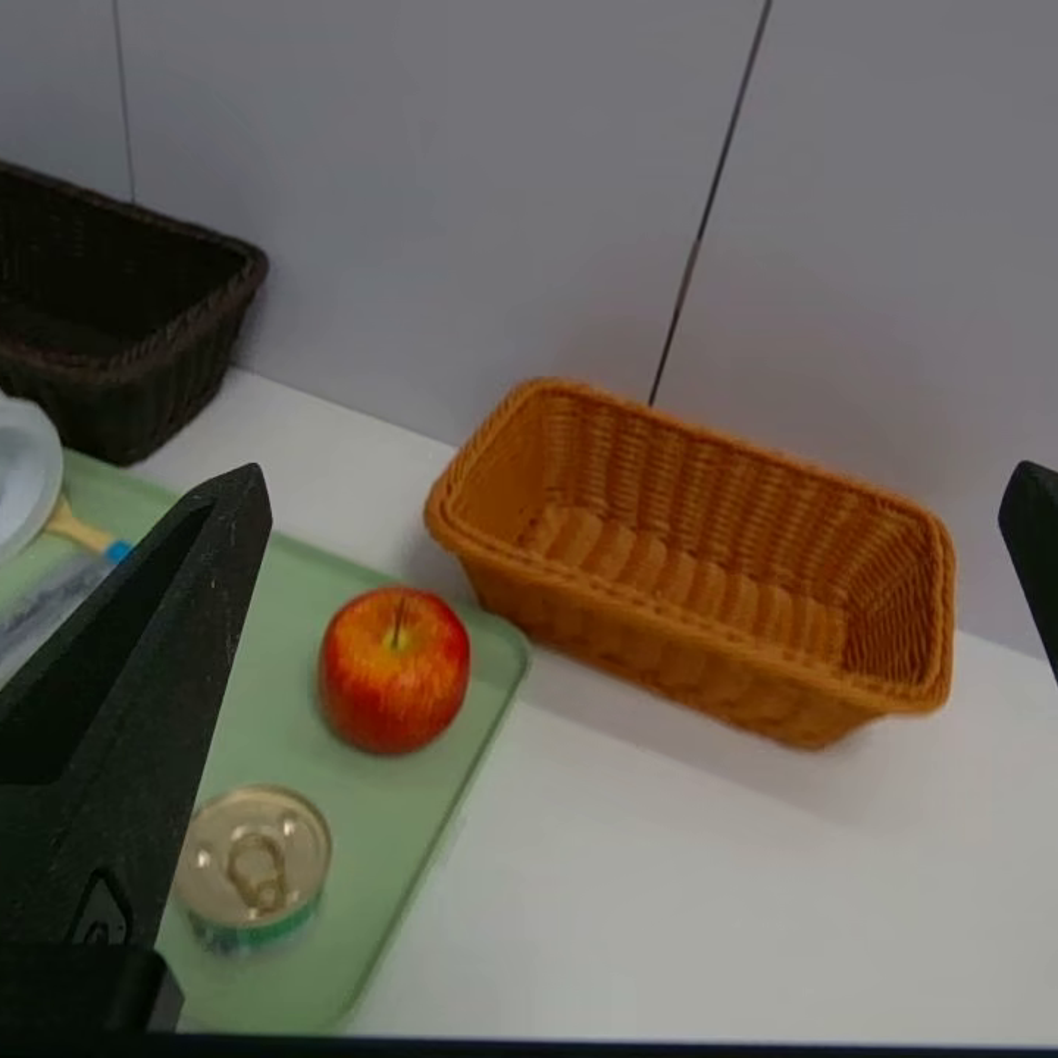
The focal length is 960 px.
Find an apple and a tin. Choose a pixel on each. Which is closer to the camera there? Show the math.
Apple: at (396, 648), depth ≈ 45.9 cm
Tin: at (257, 842), depth ≈ 40.6 cm
Compare the depths: 40.6 < 45.9
Closer to the camera: tin
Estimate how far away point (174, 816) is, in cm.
8.9
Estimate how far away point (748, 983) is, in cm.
43.5
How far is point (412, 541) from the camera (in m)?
0.627
